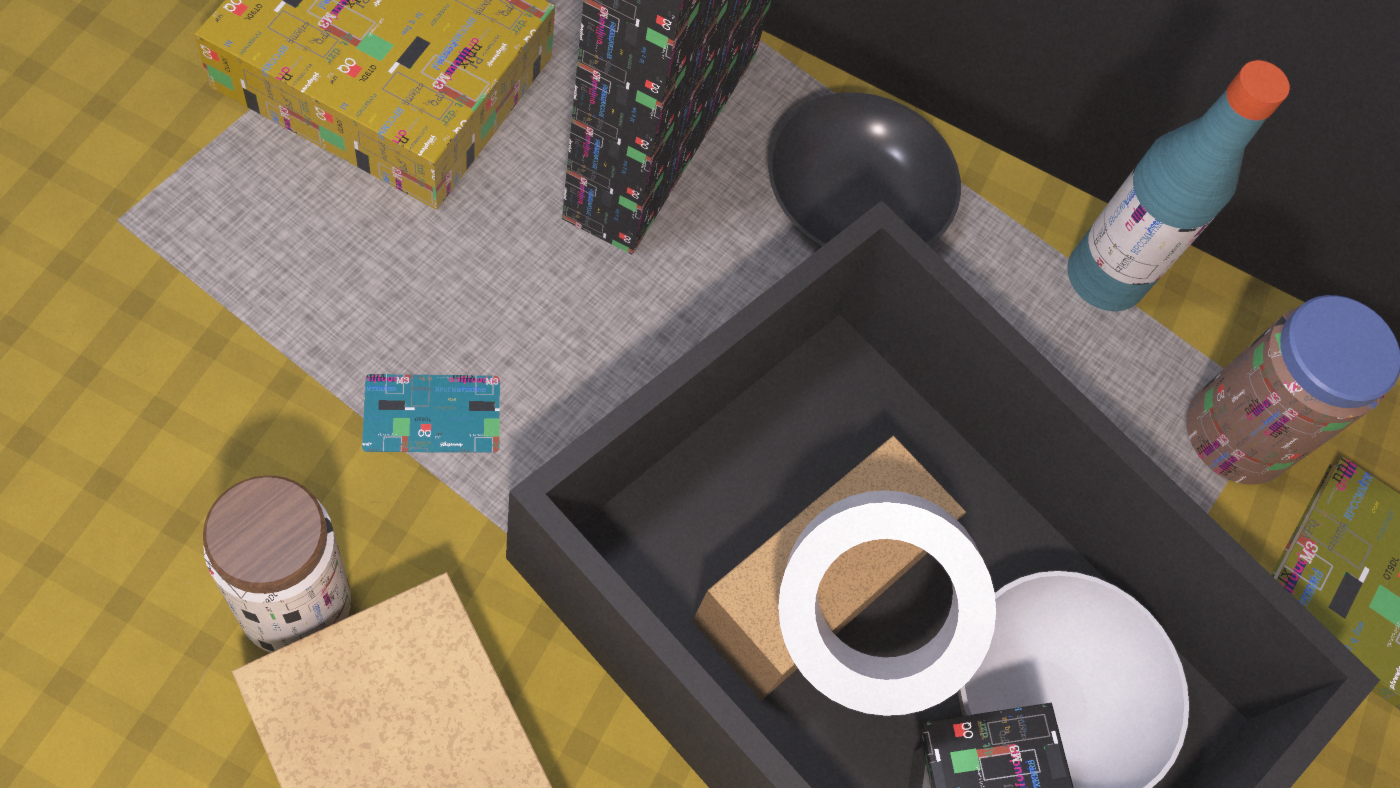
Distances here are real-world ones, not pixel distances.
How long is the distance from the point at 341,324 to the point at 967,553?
0.438 metres

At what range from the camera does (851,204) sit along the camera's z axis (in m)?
1.026

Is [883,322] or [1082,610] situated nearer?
[1082,610]

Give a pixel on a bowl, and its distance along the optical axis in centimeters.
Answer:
(862, 166), 104.1 centimeters

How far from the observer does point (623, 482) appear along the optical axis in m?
0.898

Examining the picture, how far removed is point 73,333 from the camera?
909 mm

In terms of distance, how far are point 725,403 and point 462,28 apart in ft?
1.029

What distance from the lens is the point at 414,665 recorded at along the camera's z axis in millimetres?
785

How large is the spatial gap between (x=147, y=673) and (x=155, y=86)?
16.26 inches

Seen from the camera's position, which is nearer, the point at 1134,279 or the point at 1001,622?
the point at 1001,622

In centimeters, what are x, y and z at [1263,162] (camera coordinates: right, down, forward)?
(52.3, -21.5, 132.4)

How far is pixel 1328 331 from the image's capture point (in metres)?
0.871

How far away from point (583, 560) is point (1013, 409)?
0.299 m

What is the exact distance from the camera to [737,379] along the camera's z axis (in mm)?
912

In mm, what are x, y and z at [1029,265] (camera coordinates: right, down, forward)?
(238, -93, 1031)

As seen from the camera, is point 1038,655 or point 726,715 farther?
point 1038,655

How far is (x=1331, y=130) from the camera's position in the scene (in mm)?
1257

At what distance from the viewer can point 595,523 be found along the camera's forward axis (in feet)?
2.957
